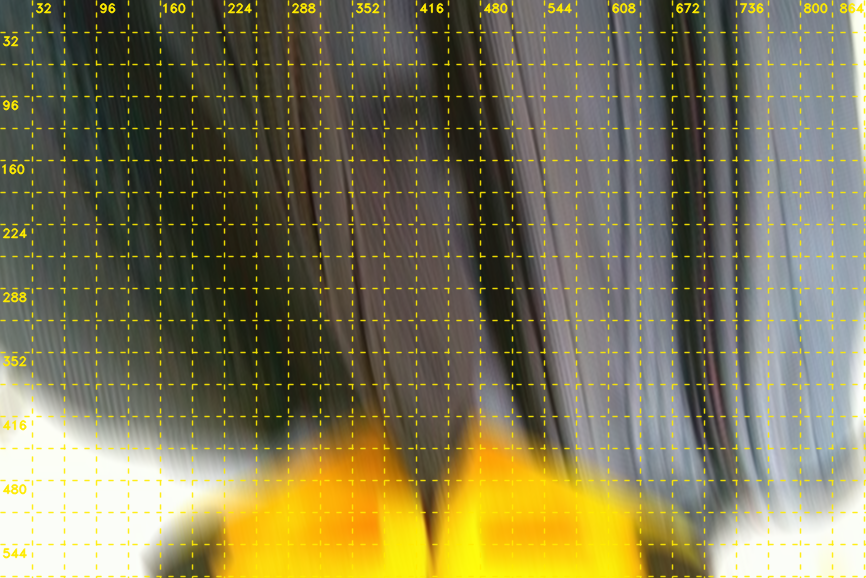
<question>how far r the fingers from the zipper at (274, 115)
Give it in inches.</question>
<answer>2 inches</answer>
